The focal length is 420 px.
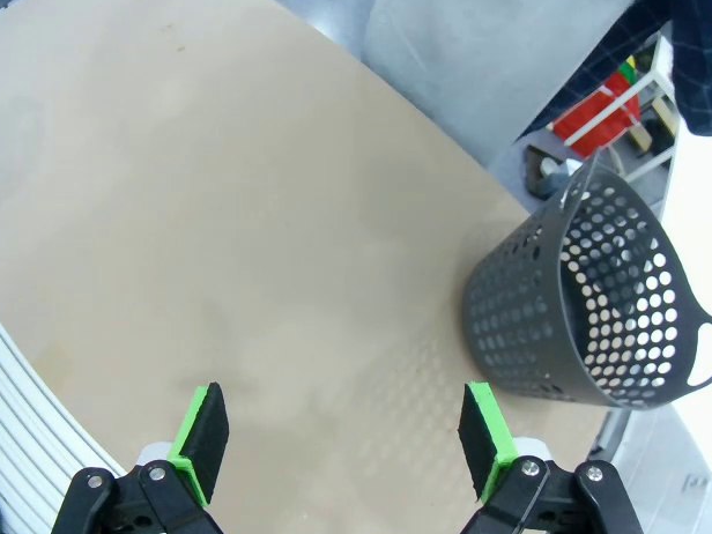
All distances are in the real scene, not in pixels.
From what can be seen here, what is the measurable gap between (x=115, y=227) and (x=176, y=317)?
0.12 meters

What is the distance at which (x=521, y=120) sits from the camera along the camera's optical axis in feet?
1.77

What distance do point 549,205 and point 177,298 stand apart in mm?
380

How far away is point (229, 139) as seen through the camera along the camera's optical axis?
47.4cm

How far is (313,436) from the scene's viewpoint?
0.40 meters

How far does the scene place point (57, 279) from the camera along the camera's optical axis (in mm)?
367

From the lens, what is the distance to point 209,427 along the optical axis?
12.0 centimetres

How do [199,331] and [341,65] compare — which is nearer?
[199,331]

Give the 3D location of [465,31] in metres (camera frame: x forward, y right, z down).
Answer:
(0.466, 0.140, -0.301)

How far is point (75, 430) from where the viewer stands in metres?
0.44

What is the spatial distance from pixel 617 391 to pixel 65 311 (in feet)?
2.06

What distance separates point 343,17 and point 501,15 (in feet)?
5.53

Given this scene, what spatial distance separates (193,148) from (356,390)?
333 mm

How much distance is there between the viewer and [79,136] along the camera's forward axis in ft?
1.37

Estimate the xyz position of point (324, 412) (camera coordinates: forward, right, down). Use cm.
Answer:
(41.5, -3.3, 15.0)

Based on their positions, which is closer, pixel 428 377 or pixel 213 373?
pixel 213 373

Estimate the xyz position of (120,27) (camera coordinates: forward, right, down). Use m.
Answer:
(0.479, -0.346, -0.357)

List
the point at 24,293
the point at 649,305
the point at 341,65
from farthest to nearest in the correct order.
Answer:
the point at 341,65, the point at 649,305, the point at 24,293

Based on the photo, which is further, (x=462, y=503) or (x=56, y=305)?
(x=462, y=503)

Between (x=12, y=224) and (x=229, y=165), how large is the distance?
0.28 m

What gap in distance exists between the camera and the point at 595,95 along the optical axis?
5.527 feet

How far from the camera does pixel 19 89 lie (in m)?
0.41

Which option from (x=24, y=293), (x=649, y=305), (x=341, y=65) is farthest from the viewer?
(x=341, y=65)
